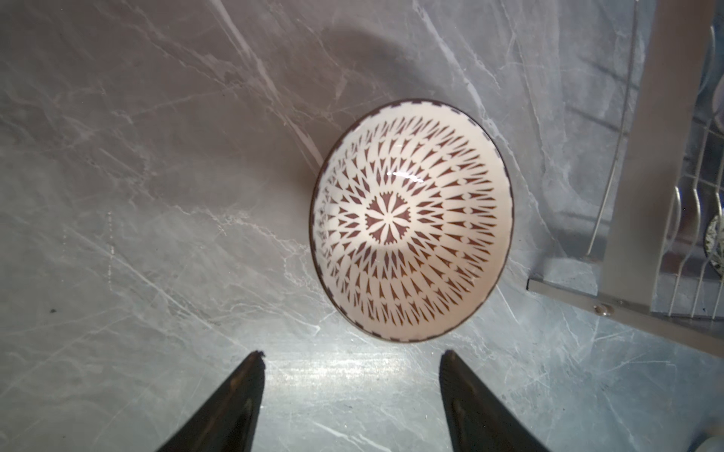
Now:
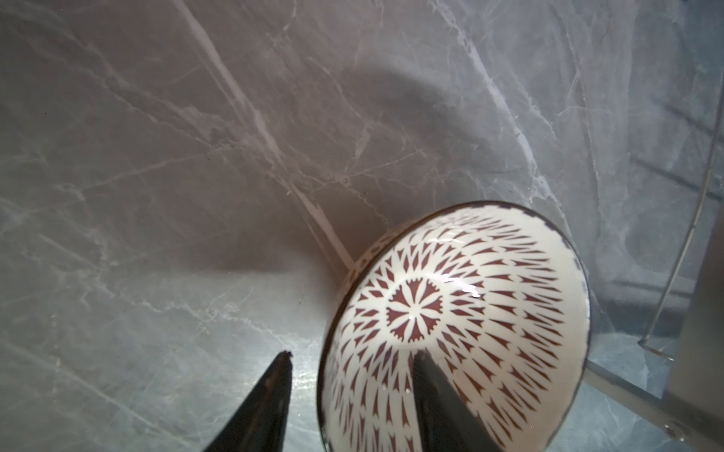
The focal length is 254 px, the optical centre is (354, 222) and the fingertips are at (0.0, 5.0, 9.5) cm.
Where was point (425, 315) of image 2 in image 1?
[397, 223]
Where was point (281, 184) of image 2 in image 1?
[279, 117]
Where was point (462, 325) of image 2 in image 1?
[427, 231]
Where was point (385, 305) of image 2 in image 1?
[363, 212]
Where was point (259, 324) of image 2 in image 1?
[265, 230]
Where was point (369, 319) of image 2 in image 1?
[351, 221]
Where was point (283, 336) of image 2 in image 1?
[284, 241]
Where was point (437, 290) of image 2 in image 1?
[405, 203]
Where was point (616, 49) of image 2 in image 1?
[545, 16]
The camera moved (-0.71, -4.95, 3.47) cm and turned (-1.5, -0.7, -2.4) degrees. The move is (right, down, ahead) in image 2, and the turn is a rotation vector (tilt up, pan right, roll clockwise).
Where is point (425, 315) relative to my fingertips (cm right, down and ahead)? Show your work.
Same point in image 1: (397, 223)
Lens distortion: small
Corrected for the turn = (397, 223) rotated by (1.5, 0.7, 2.4) degrees = (400, 218)
Disparity in y = 218 - 315 = -97 px
Pixels from centre = 218 - 222 = -4 px
Depth = (focal length * move down - pixels from centre * move ahead) / disparity = (254 * (-4.95) - (-4) * 3.47) / (-97) = (-1257.3 - (-13.88)) / (-97) = -1243.42 / (-97) = 12.8 cm
Right of the camera: about 3.7 cm
Down from the camera: about 4.5 cm
From the fingertips = (right, down, depth) - fingertips = (3.7, 4.5, 12.8) - (0.0, 5.0, 9.5) = (3.7, -0.5, 3.3) cm
Is that point where the fingertips would close? no
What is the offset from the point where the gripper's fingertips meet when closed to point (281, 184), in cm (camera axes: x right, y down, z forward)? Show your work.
Same point in image 1: (279, 117)
Lens distortion: small, but non-square pixels can throw off triangulation
Depth by eye: about 12.0 cm
Right of the camera = (x - centre x) * depth / focal length = (281 - 354) * 12.0 / 254 = -3.4 cm
Down from the camera = (y - centre y) * depth / focal length = (184 - 222) * 12.0 / 254 = -1.8 cm
From the fingertips = (right, down, depth) - fingertips = (-3.4, -1.8, 12.0) - (0.0, 5.0, 9.5) = (-3.4, -6.8, 2.5) cm
Is that point where the fingertips would close? no
